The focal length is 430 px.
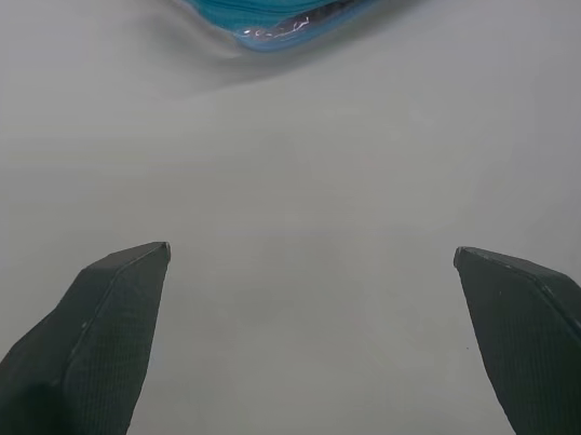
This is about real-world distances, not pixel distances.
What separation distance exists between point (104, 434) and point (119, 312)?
0.73 inches

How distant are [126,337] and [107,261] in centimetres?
1.4

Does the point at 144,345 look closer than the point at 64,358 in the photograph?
No

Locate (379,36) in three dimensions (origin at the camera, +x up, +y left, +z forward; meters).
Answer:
(0.085, -0.042, 0.202)

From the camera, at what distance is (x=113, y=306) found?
6.8 cm

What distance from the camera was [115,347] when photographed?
0.221 feet

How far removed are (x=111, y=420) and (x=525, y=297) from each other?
0.072 metres

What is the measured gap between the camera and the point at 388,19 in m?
0.207

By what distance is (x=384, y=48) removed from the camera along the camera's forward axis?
20.0 centimetres

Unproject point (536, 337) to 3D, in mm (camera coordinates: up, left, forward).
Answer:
(-20, -41, 70)

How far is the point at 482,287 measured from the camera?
0.287 feet

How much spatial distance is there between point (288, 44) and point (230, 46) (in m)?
0.028

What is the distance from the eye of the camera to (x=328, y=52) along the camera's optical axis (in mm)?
199

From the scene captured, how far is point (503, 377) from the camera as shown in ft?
0.254

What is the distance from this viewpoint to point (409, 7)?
0.211 meters

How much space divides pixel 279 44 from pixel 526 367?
0.174m

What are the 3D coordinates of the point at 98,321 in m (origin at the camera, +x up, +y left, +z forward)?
(-0.016, 0.029, 0.063)

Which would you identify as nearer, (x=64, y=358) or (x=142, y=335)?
(x=64, y=358)

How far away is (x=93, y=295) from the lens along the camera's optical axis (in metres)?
0.065
